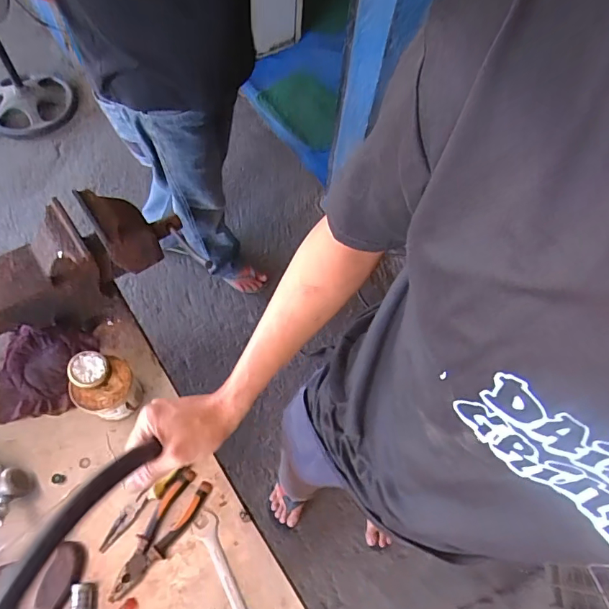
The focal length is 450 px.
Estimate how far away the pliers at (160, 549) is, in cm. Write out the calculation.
Opposite edges: (195, 474), (111, 602)
Physical size parallel to the image plane ≈ 23.0 cm
Size in the image = √((195 − 111)² + (602 − 474)²) = 153 px
Distance = focal length × physical size / size in the image = 450 × 23.0 / 153 = 67.6 cm
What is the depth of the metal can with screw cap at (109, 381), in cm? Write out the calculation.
Opposite edges: (67, 386), (142, 387)
Physical size parallel to the image plane ≈ 12.0 cm
Size in the image = √((142 − 67)² + (387 − 386)²) = 75 px
Distance = focal length × physical size / size in the image = 450 × 12.0 / 75 = 72.0 cm
